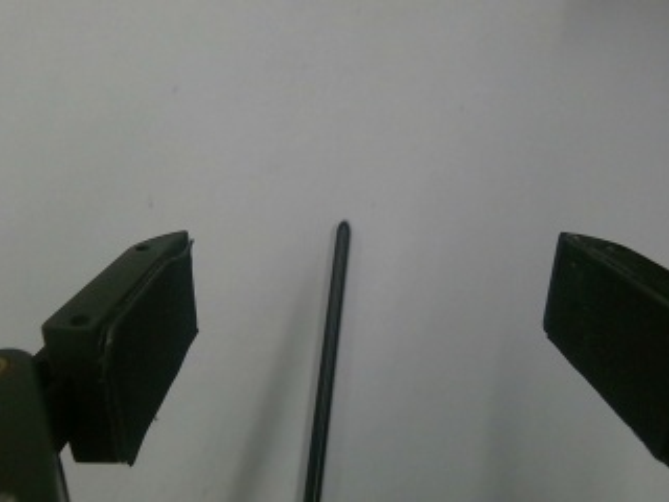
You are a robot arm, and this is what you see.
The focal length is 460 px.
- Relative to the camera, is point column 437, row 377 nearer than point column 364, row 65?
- Yes
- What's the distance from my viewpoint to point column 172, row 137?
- 20.5 centimetres
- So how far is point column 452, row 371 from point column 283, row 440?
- 6.9 centimetres
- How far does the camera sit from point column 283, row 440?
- 16.2 centimetres
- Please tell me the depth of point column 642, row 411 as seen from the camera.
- 7.7 centimetres
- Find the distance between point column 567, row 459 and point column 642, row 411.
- 11.0 centimetres
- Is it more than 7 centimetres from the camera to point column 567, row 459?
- Yes
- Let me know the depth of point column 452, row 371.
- 17.7 centimetres
